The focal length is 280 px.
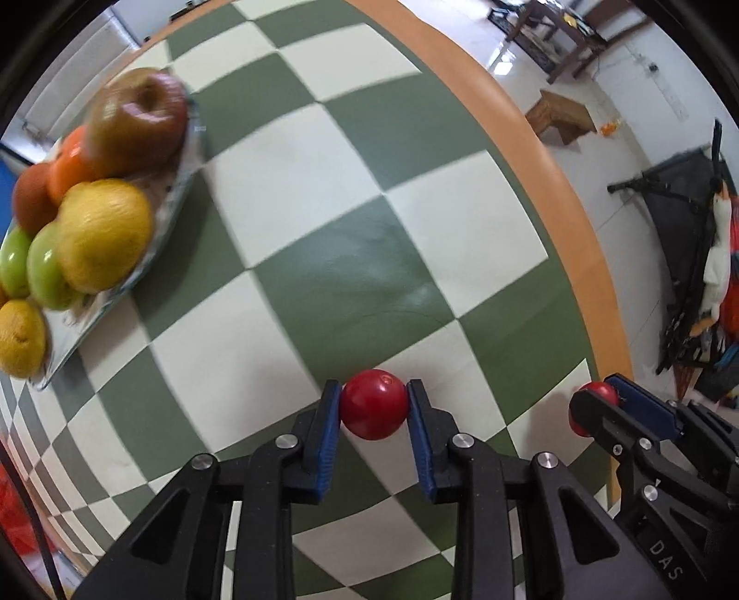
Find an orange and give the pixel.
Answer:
(69, 166)

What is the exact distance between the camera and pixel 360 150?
0.500 feet

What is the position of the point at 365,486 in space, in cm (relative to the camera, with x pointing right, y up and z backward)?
(-0.4, -10.9, -15.5)

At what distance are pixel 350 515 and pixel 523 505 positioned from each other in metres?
0.138

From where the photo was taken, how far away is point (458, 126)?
0.521ft

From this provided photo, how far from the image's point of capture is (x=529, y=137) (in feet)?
0.544

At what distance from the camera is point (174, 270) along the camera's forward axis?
0.142 m

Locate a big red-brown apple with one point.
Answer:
(138, 121)

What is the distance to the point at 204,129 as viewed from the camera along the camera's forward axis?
14.0 cm

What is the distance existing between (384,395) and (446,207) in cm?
11.6

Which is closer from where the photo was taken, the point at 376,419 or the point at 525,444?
the point at 376,419

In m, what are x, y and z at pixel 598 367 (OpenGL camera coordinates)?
(0.185, -0.043, -0.172)

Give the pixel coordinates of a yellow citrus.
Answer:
(104,233)

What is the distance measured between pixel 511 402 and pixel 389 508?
109mm

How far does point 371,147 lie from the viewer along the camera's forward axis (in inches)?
6.03

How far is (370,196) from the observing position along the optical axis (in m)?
0.154

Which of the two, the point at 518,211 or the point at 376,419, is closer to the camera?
the point at 376,419

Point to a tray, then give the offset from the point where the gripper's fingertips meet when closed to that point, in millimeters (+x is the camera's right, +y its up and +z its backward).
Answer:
(183, 184), offset (-104, 106, 11)

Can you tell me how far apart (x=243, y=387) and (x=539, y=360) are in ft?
0.621

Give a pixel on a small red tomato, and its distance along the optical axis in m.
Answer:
(373,405), 0.107 m

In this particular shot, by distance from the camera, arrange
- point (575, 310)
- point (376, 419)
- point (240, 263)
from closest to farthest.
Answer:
point (376, 419) < point (240, 263) < point (575, 310)

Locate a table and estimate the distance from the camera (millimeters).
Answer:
(485, 115), 161 millimeters

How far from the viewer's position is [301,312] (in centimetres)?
15.1
